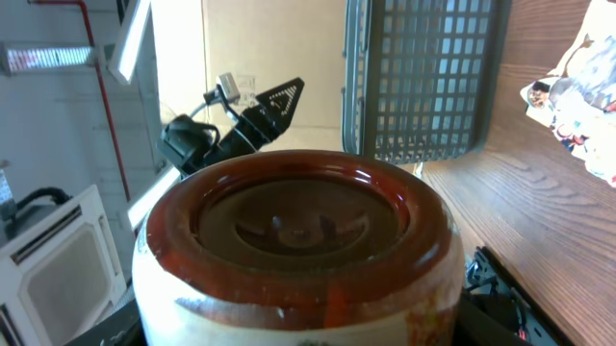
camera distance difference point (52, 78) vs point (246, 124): 2.19 meters
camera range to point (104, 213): 2.24 meters
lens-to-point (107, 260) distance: 2.20 meters
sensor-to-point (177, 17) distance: 0.87 meters
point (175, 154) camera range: 0.48 meters
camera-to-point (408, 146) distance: 0.63 meters
